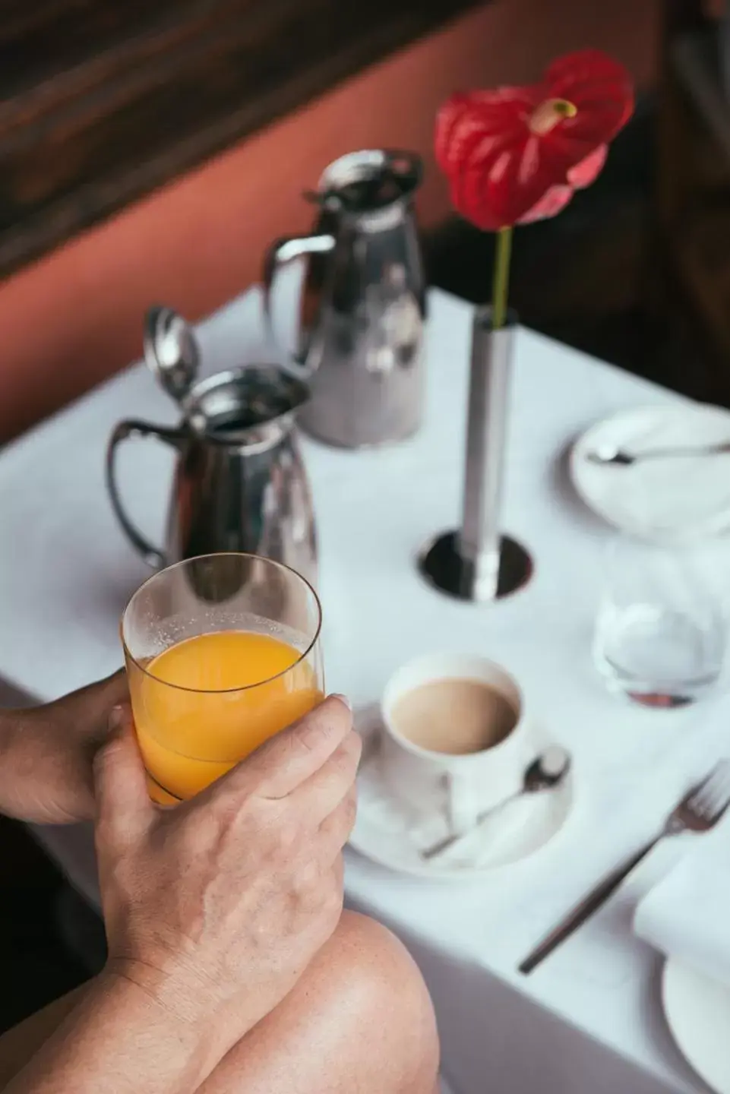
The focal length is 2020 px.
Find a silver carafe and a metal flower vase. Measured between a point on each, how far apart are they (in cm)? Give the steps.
Silver carafe: pixel (358, 301), depth ≈ 127.5 cm
Metal flower vase: pixel (484, 482), depth ≈ 119.5 cm
Difference in the image plane ≈ 13.9 cm
Depth difference = 127.5 − 119.5 = 8.0 cm
Total distance = √(difference in the image plane² + depth difference²) = √(13.9² + 8.0²) = 16.0 cm
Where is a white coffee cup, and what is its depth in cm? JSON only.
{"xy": [447, 769], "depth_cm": 103.5}
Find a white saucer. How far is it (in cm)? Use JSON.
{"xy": [475, 852], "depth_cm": 105.1}
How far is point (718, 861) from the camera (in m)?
1.02
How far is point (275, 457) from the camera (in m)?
1.14
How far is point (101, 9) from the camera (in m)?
1.59
